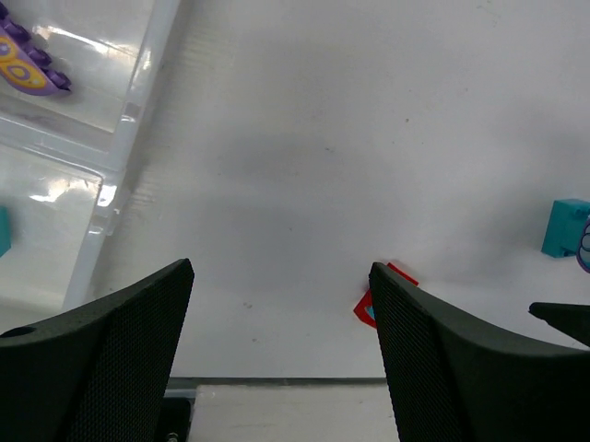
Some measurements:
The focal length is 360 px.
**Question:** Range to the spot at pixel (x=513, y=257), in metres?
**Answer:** Approx. 0.407m.

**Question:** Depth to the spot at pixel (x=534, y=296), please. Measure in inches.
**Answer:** Approx. 17.3in.

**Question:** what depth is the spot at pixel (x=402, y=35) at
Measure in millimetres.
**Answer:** Approx. 294mm.

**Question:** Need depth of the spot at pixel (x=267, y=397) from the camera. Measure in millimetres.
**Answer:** Approx. 376mm.

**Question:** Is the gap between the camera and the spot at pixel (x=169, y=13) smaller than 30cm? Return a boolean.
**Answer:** True

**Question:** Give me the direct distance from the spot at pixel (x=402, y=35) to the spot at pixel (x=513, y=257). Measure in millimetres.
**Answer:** Approx. 276mm.

